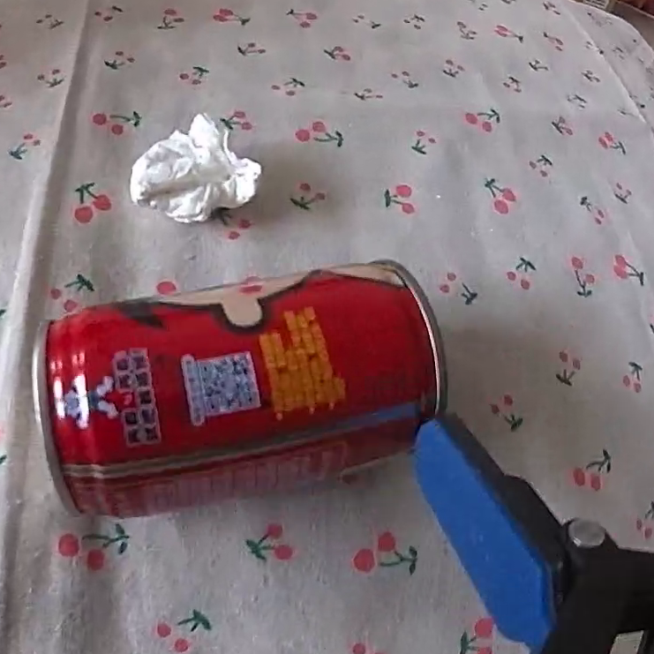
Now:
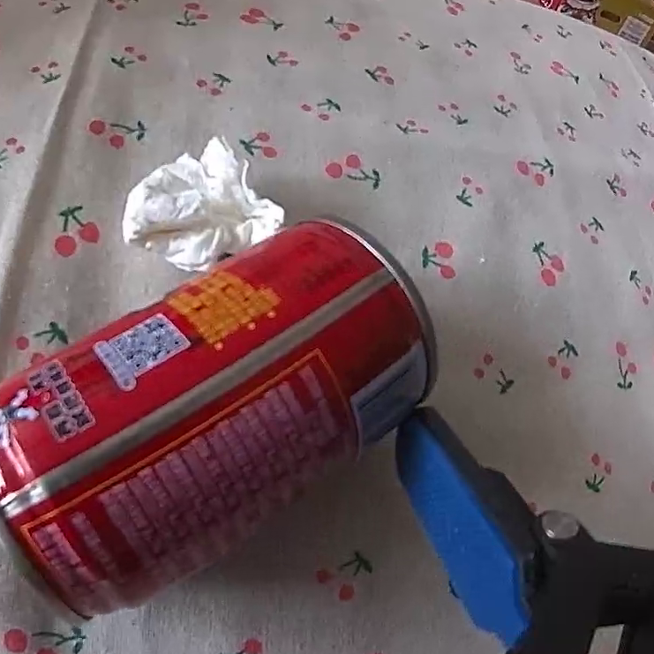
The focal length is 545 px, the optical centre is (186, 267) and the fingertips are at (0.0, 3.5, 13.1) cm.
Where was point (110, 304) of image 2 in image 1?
[126, 256]
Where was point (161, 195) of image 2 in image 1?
[159, 163]
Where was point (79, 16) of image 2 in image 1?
[73, 28]
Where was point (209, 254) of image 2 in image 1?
[203, 206]
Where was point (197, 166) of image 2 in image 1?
[186, 139]
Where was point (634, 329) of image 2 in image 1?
[588, 245]
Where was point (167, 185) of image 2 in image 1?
[163, 156]
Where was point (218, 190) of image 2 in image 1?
[205, 157]
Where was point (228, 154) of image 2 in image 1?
[211, 126]
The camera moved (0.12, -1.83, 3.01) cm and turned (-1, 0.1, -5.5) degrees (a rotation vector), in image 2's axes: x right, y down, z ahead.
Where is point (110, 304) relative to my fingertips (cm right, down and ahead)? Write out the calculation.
Same point in image 1: (126, 256)
Lens distortion: small
Corrected for the turn = (126, 256) rotated by (1, -0.1, 5.5) degrees = (127, 241)
Parallax in y = 241 - 304 = -63 px
Pixels from centre = 241 - 267 = -26 px
Depth = (focal length · move down - pixels from centre · move ahead) / parallax = (545 · (-1.83) - (-26) · 3.01) / (-63) = (-997.35 - (-78.26)) / (-63) = -919.09 / (-63) = 14.6 cm
Right of the camera = (x - centre x) · depth / focal length = (110 - 186) · 14.6 / 545 = -2.0 cm
Down from the camera = (y - centre y) · depth / focal length = (304 - 267) · 14.6 / 545 = 1.0 cm
Offset = (right, down, depth) - fingertips = (-2.0, 1.0, 14.6) - (0.0, 3.5, 13.1) = (-2.0, -2.5, 1.5) cm
Between the fingers? no
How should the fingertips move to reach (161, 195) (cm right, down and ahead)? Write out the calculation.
Same point in image 1: (159, 163)
Lens distortion: small
Corrected for the turn = (159, 163) rotated by (1, -0.1, 5.5) degrees = (169, 151)
Parallax in y = 151 - 195 = -44 px
Pixels from centre = 151 - 267 = -116 px
Depth = (focal length · move down - pixels from centre · move ahead) / parallax = (545 · (-1.83) - (-116) · 3.01) / (-44) = (-997.35 - (-349.16)) / (-44) = -648.19 / (-44) = 14.7 cm
Right of the camera = (x - centre x) · depth / focal length = (161 - 186) · 14.7 / 545 = -0.7 cm
Down from the camera = (y - centre y) · depth / focal length = (195 - 267) · 14.7 / 545 = -1.9 cm
Offset = (right, down, depth) - fingertips = (-0.7, -1.9, 14.7) - (0.0, 3.5, 13.1) = (-0.7, -5.4, 1.6) cm
Between the fingers? no
